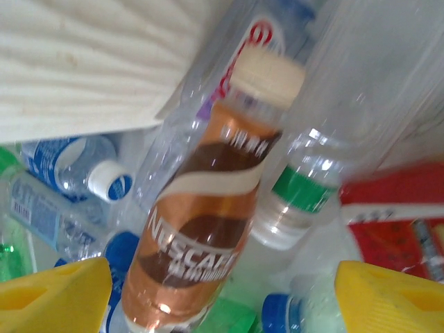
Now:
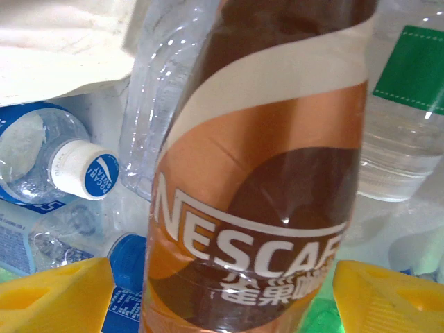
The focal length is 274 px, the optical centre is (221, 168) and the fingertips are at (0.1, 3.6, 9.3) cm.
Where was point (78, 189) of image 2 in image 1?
[103, 194]
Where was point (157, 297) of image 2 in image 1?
[139, 265]
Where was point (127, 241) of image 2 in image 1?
[123, 236]
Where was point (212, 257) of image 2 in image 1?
[168, 249]
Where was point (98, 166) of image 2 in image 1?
[119, 181]
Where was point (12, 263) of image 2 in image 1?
[42, 231]
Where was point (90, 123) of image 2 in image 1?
[119, 145]
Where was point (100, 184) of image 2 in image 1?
[117, 192]
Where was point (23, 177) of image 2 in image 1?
[69, 176]
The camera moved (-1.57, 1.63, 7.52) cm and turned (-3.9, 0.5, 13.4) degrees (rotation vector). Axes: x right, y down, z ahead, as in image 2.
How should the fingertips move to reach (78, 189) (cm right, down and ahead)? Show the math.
In image 1: (103, 194)
Lens distortion: small
With the camera's turn undone = (103, 194) rotated by (3.9, -0.5, -13.4) degrees = (108, 202)
Disparity in x = 108 - 78 = 30 px
Pixels from centre = 108 - 221 = -113 px
Depth = (focal length * move right - pixels from centre * move ahead) / disparity = (274 * (-1.57) - (-113) * 7.52) / 30 = (-430.18 - (-849.76)) / 30 = 419.58 / 30 = 14.0 cm
Right of the camera = (x - centre x) * depth / focal length = (78 - 221) * 14.0 / 274 = -7.3 cm
Down from the camera = (y - centre y) * depth / focal length = (189 - 168) * 14.0 / 274 = 1.1 cm
From the fingertips = (right, down, depth) - fingertips = (-7.3, 1.1, 14.0) - (0.1, 3.6, 9.3) = (-7.4, -2.5, 4.7) cm
If I closed now, would that point be between the fingertips? no
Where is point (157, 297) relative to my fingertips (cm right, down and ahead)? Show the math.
In image 1: (139, 265)
Lens distortion: small
With the camera's turn undone = (139, 265) rotated by (3.9, -0.5, -13.4) degrees = (160, 261)
Disparity in y = 261 - 297 = -36 px
Pixels from centre = 261 - 168 = 93 px
Depth = (focal length * move down - pixels from centre * move ahead) / disparity = (274 * 1.63 - 93 * 7.52) / (-36) = (446.62 - 699.36) / (-36) = -252.74 / (-36) = 7.0 cm
Right of the camera = (x - centre x) * depth / focal length = (157 - 221) * 7.0 / 274 = -1.6 cm
Down from the camera = (y - centre y) * depth / focal length = (297 - 168) * 7.0 / 274 = 3.3 cm
From the fingertips = (right, down, depth) - fingertips = (-1.6, 3.3, 7.0) - (0.1, 3.6, 9.3) = (-1.7, -0.3, -2.3) cm
If I closed now, would that point be between the fingertips? maybe
